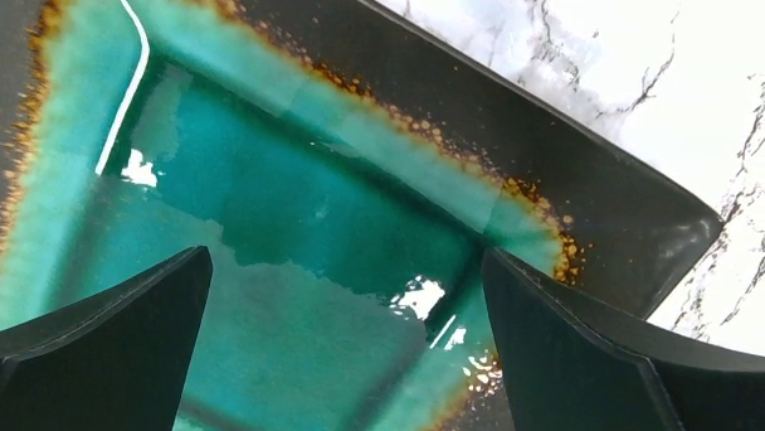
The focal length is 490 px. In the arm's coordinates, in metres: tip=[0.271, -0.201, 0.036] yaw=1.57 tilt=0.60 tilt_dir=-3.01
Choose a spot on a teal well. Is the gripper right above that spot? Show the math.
Teal well: pixel (346, 233)
Going straight down, the gripper lands at: (348, 248)
Offset right in the picture ≈ -0.001 m
Offset up in the picture ≈ 0.005 m
Picture right, in the arm's axes = (cos(yaw), sin(yaw)) = (cos(1.57), sin(1.57)) = (0.001, 1.000)
Picture up, in the arm's axes = (-sin(yaw), cos(yaw)) = (-1.000, 0.001)
Move = offset right × picture right + offset up × picture up = -0.001 × (0.001, 1.000) + 0.005 × (-1.000, 0.001) = (-0.005, -0.001) m
Goal = tip + move = (0.271, -0.201) + (-0.005, -0.001) = (0.266, -0.202) m
Length of the move = √((-0.005)² + (-0.001)²) = 0.005 m
Lined up (within 0.02 m)? 0.005 < 0.02, so yes
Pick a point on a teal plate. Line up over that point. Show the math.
Teal plate: pixel (195, 91)
Going straight down, the gripper lands at: (348, 248)
Offset right in the picture ≈ -0.045 m
Offset up in the picture ≈ 0.050 m
Picture right, in the arm's axes = (cos(yaw), sin(yaw)) = (cos(1.57), sin(1.57)) = (0.001, 1.000)
Picture up, in the arm's axes = (-sin(yaw), cos(yaw)) = (-1.000, 0.001)
Move = offset right × picture right + offset up × picture up = -0.045 × (0.001, 1.000) + 0.050 × (-1.000, 0.001) = (-0.050, -0.045) m
Goal = tip + move = (0.271, -0.201) + (-0.050, -0.045) = (0.221, -0.246) m
Length of the move = √((-0.050)² + (-0.045)²) = 0.067 m
Already lined up (within 0.02 m)? 0.067 ≥ 0.02, so no
